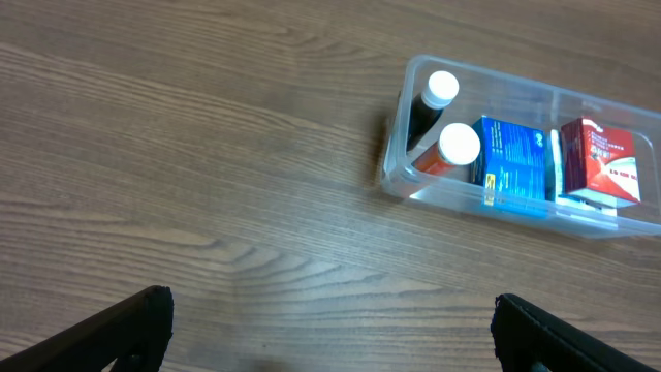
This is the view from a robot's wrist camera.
[INFO] distance from fingertips to the red box at [597, 146]: 404mm.
[INFO] the dark bottle offset from fingertips along pointing direction: 239mm.
[INFO] the blue box at [508, 168] forward offset from fingertips along the gripper's axis: 283mm.
[INFO] Camera frame vertical offset sign from the tool axis for the dark bottle: Up.
